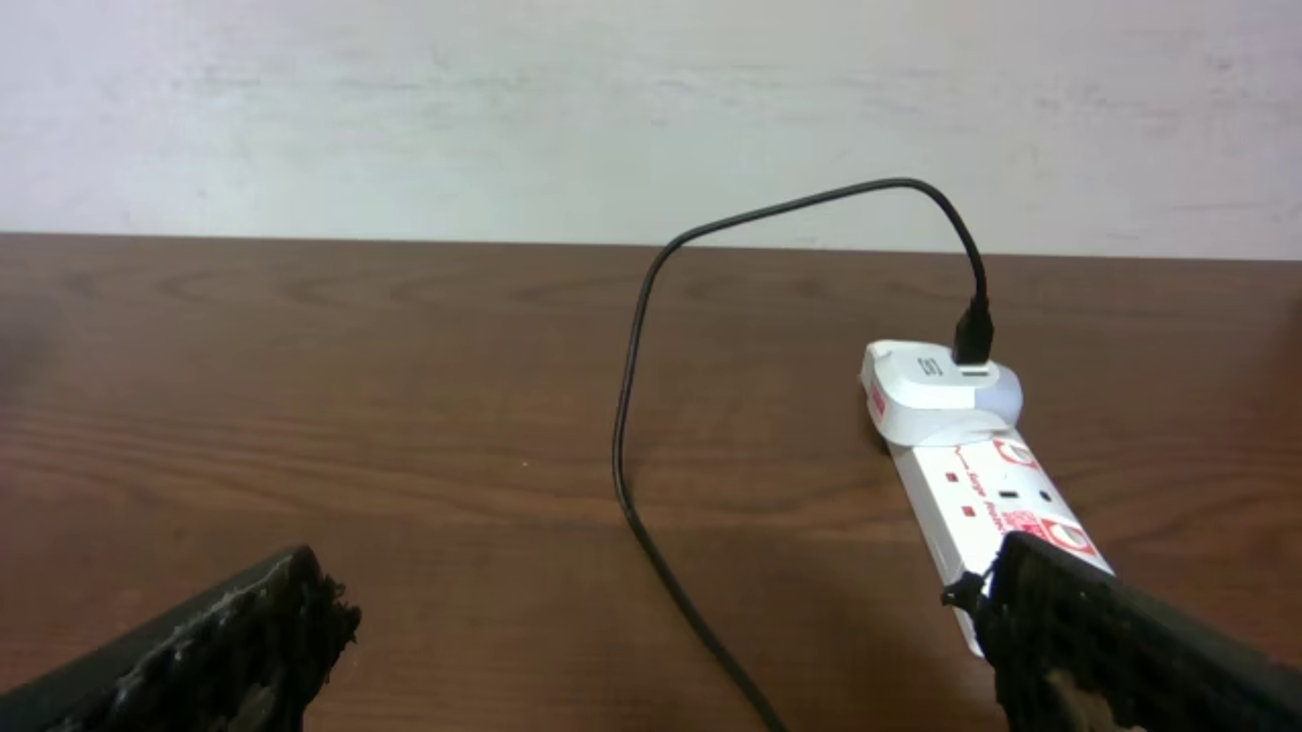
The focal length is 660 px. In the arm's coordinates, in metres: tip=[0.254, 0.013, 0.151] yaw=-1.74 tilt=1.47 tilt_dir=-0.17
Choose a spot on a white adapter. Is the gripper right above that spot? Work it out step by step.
White adapter: at (942, 407)
Where the gripper would land: below the image
Gap right in the image ≈ 0.140 m
Gap up in the image ≈ 0.198 m
Image right, in the arm's axes = (cos(yaw), sin(yaw)) = (cos(-1.74), sin(-1.74)) = (-0.168, -0.986)
Image up, in the arm's axes = (-sin(yaw), cos(yaw)) = (0.986, -0.168)
Move = gap right * image right + gap up * image up = 0.140 * (-0.168, -0.986) + 0.198 * (0.986, -0.168) = (0.172, -0.171) m
New position = tip + move = (0.254, 0.013) + (0.172, -0.171) = (0.426, -0.158) m
Length of the move = sqrt(0.172^2 + (-0.171)^2) = 0.243 m
Lined up (within 0.02 m)? 0.243 >= 0.02, so no
